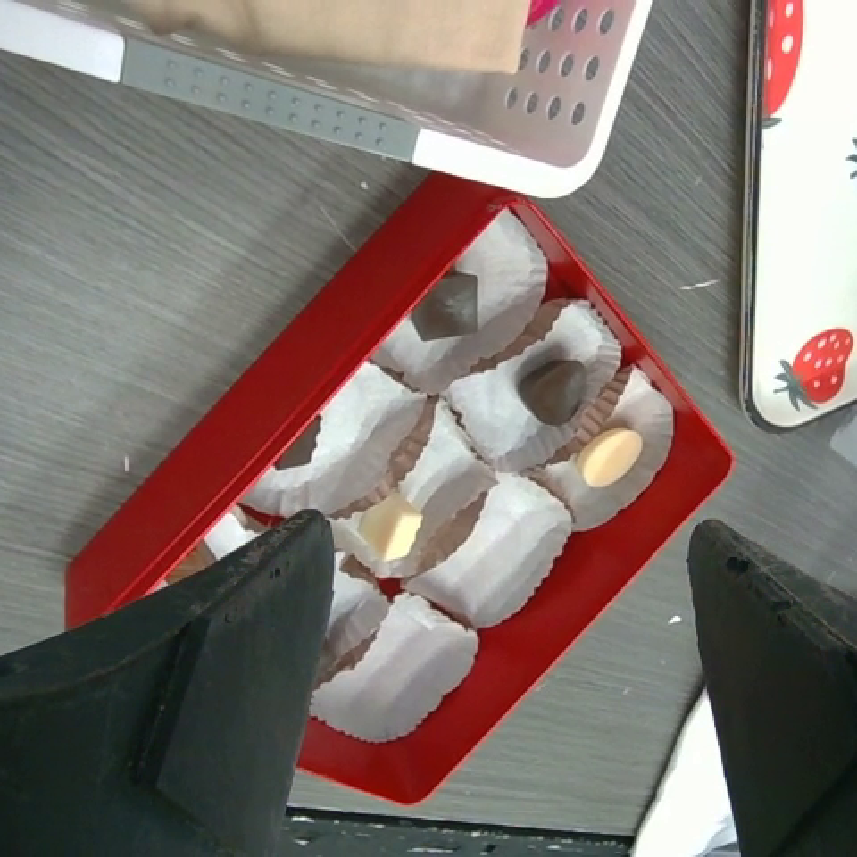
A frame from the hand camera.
Distance from the claw tips to the box seen at (350, 316) is estimated at 0.166m.
In camera coordinates, the basket seen at (391, 124) has a depth of 0.223m.
The chocolate seen at (550, 391) sits 0.227m from the gripper's fingertips.
The basket seen at (391, 124) lies to the gripper's left.
